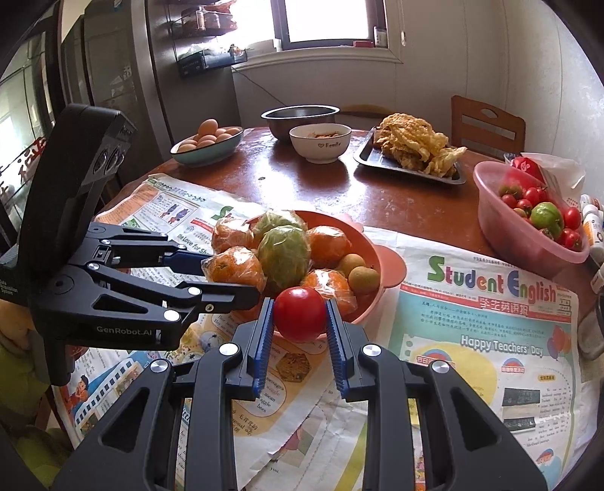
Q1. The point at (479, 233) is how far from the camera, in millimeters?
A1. 238 millimeters

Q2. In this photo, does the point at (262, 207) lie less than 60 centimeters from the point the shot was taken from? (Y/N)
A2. Y

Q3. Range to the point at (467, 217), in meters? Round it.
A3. 0.26 meters

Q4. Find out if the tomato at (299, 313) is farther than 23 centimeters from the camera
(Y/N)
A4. N

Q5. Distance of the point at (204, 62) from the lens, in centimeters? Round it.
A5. 63 centimeters

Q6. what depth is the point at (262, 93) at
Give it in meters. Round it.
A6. 1.06 meters

